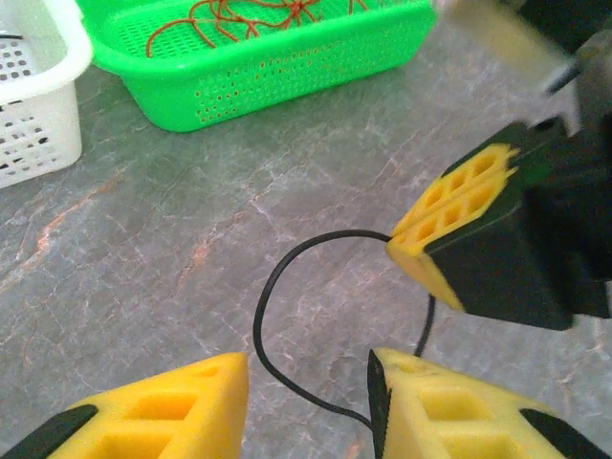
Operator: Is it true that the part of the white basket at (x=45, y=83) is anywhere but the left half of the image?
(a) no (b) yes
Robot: a
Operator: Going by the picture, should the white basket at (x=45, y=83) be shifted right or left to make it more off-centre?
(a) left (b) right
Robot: a
